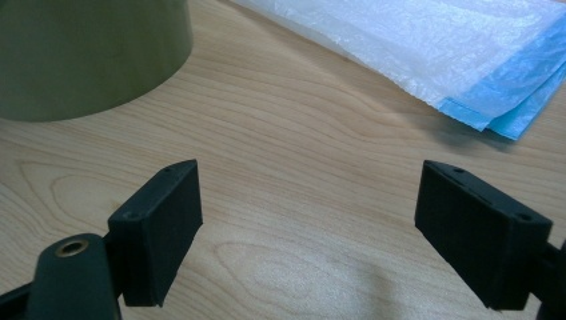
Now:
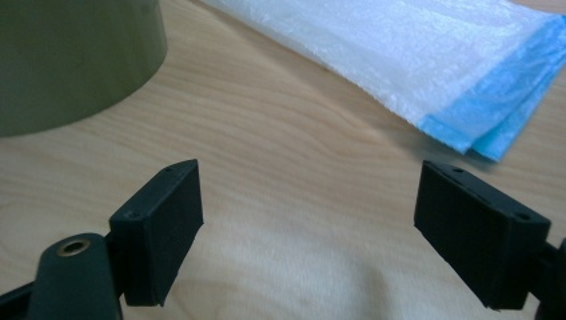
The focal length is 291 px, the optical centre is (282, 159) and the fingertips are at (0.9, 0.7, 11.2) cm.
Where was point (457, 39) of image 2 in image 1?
[475, 30]
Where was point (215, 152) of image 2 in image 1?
[245, 132]
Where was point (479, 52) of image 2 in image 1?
[498, 42]
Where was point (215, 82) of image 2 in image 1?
[242, 71]
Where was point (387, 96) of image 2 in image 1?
[407, 81]
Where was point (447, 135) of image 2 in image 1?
[466, 115]
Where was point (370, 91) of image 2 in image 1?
[390, 76]
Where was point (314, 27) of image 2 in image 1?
[336, 20]
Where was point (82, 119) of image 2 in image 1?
[120, 104]
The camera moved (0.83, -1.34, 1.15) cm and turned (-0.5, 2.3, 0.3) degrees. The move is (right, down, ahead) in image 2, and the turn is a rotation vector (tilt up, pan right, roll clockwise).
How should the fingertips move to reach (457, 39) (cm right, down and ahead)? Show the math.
In image 1: (475, 30)
Lens distortion: small
With the camera's turn undone = (475, 30) rotated by (0.5, -2.3, -0.3) degrees = (459, 29)
Disparity in y = 29 - 39 = -10 px
Pixels from centre = 29 - 159 = -130 px
Depth = (focal length · move down - pixels from centre · move ahead) / disparity = (291 · (-1.34) - (-130) · 1.15) / (-10) = (-389.94 - (-149.5)) / (-10) = -240.44 / (-10) = 24.0 cm
Right of the camera ≈ 14.6 cm
Down from the camera ≈ -10.0 cm
Offset = (right, down, depth) - fingertips = (14.6, -10.0, 24.0) - (0.9, 0.7, 11.2) = (13.7, -10.7, 12.8) cm
If I closed now, would that point be between the fingertips? no
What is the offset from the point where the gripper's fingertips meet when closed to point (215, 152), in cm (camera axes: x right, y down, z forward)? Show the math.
In image 1: (245, 132)
Lens distortion: small
With the camera's turn undone = (245, 132) rotated by (0.5, -2.3, -0.3) degrees = (233, 129)
Disparity in y = 129 - 152 = -23 px
Pixels from centre = 129 - 159 = -30 px
Depth = (focal length · move down - pixels from centre · move ahead) / disparity = (291 · (-1.34) - (-30) · 1.15) / (-23) = (-389.94 - (-34.5)) / (-23) = -355.44 / (-23) = 15.5 cm
Right of the camera = (x - centre x) · depth / focal length = (215 - 282) · 15.5 / 291 = -3.6 cm
Down from the camera = (y - centre y) · depth / focal length = (152 - 159) · 15.5 / 291 = -0.4 cm
Offset = (right, down, depth) - fingertips = (-3.6, -0.4, 15.5) - (0.9, 0.7, 11.2) = (-4.5, -1.1, 4.3) cm
If I closed now, would that point be between the fingertips? no
